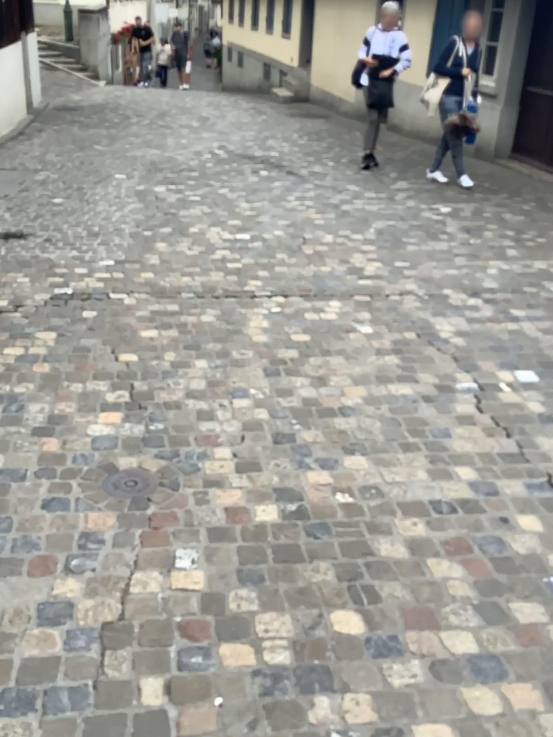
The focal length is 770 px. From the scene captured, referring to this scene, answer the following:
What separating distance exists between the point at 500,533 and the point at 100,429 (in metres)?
1.52

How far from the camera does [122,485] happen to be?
2638 millimetres

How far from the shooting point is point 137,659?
75.7 inches

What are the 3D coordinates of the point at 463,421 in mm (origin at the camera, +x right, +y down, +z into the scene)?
(778, 224, 3228)

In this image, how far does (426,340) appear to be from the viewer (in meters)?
4.03

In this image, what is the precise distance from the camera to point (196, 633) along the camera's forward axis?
202 centimetres

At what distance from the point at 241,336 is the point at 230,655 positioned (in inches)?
85.5

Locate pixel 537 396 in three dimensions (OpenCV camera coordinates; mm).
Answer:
(1175, 125, 3499)

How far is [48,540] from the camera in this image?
2.34 metres

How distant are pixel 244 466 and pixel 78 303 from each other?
1.87 meters

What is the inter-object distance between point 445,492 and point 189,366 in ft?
4.53

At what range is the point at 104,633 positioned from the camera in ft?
6.55

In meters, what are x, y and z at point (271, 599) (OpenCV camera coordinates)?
(-0.02, 0.65, 2.17)

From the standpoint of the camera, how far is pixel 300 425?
311 centimetres

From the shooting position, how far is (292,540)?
7.95 ft

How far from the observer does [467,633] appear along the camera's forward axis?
2104 mm
